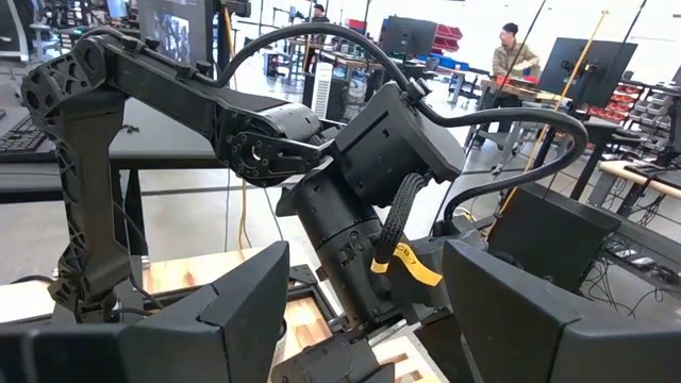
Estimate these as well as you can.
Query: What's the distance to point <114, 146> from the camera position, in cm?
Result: 83.3 cm
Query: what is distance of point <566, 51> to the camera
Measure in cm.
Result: 267.3 cm
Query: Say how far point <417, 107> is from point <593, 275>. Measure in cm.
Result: 269.3 cm
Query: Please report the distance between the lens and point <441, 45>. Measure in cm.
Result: 494.3 cm
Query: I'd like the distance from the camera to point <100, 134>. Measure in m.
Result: 0.392 m
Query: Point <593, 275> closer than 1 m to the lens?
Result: nope
